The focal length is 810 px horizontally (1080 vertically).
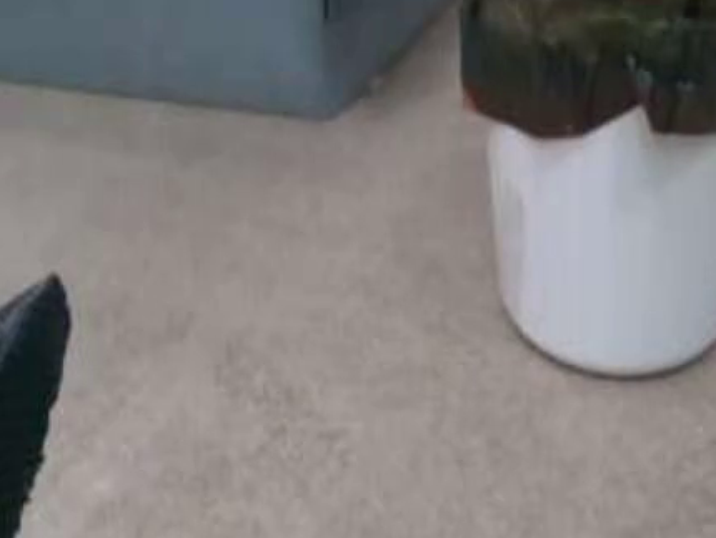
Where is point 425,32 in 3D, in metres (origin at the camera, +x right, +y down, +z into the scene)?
(0.103, -0.270, 1.250)

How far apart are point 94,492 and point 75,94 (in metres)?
0.715

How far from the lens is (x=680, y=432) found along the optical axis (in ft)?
1.913

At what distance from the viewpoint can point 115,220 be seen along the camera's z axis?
901mm

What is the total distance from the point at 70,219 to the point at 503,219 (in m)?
0.499

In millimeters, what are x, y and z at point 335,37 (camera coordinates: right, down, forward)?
(-28, -214, 1011)

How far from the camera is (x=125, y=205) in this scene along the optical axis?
928 mm

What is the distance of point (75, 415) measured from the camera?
666 millimetres

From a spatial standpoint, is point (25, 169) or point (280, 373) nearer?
point (280, 373)

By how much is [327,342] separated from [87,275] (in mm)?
271

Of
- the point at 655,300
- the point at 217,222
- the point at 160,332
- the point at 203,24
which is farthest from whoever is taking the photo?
the point at 203,24

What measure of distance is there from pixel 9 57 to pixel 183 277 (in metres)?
0.634

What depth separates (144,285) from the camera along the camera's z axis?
0.797 m

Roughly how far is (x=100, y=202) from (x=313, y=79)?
0.286m

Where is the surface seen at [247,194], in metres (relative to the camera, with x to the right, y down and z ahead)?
(-0.126, -0.064, 0.934)

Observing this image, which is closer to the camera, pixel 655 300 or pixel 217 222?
pixel 655 300

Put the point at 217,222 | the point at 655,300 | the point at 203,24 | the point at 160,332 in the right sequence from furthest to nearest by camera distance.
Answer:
the point at 203,24 > the point at 217,222 > the point at 160,332 > the point at 655,300

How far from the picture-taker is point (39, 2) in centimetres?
118.2

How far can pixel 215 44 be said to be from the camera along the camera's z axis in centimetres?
107.9

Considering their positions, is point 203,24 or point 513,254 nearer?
point 513,254

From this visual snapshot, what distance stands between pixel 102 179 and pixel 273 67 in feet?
0.789

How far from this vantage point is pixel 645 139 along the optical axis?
1.832 feet

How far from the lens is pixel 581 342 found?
63.9cm
